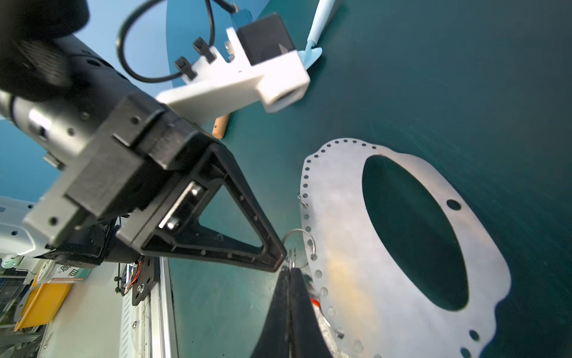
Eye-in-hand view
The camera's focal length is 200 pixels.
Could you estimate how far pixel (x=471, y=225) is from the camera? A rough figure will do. Relative to the camera, pixel (x=471, y=225) sits at a depth of 0.14 meters.
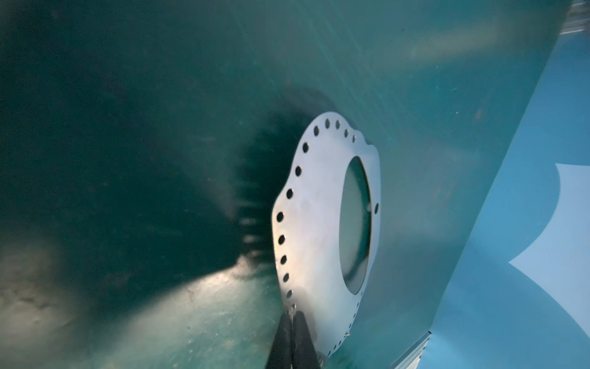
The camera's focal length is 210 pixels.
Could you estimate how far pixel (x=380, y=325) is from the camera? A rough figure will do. Relative to the camera, pixel (x=380, y=325) sits at a depth of 0.28 meters.
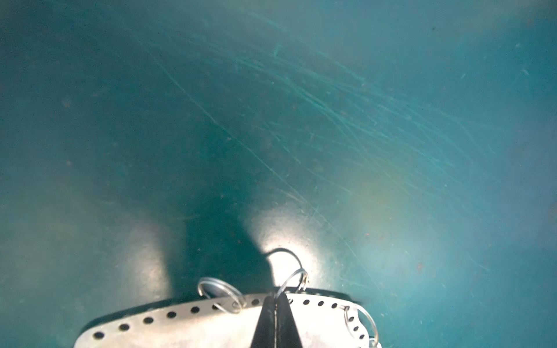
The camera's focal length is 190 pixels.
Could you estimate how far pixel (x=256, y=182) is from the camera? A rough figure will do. Relative to the camera, pixel (x=256, y=182) sits at a depth of 0.09 meters.
